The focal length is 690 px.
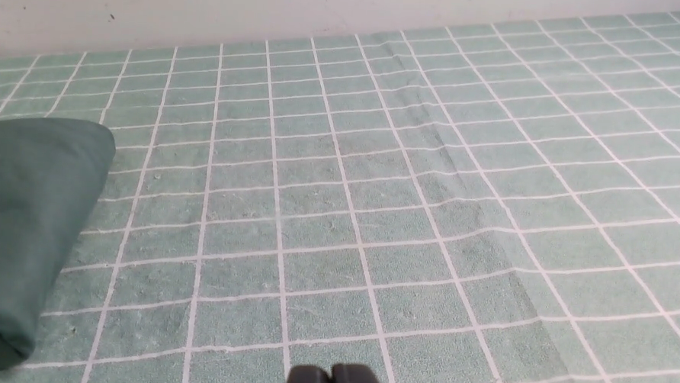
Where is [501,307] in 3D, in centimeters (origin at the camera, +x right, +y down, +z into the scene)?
(8.3, 6.0, 35.8)

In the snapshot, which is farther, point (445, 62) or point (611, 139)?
point (445, 62)

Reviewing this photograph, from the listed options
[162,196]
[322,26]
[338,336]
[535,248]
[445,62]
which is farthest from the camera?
[322,26]

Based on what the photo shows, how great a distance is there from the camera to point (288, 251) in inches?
15.96

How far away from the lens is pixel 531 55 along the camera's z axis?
0.682m

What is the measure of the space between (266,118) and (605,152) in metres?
0.259

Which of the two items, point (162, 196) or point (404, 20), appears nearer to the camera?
point (162, 196)

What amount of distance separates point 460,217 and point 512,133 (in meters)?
0.131

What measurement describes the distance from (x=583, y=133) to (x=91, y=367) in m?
0.386

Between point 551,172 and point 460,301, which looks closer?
point 460,301

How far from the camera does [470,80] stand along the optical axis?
2.068 ft

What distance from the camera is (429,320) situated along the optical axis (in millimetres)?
349

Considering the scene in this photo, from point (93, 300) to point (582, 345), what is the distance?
0.829ft

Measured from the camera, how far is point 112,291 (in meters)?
0.374

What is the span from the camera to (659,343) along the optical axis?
33.4 centimetres

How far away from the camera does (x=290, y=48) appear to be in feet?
2.371

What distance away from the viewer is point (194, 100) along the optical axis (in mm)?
609

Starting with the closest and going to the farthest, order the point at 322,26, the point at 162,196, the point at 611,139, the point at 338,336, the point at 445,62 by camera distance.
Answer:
the point at 338,336 < the point at 162,196 < the point at 611,139 < the point at 445,62 < the point at 322,26

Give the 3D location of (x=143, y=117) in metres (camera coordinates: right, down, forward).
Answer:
(-0.165, -0.063, 0.581)

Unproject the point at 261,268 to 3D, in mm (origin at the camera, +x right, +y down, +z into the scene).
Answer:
(-45, 44, 390)

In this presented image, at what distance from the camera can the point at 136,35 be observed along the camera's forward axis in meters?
0.744

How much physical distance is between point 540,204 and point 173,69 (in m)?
0.393

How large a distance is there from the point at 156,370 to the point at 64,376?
43mm
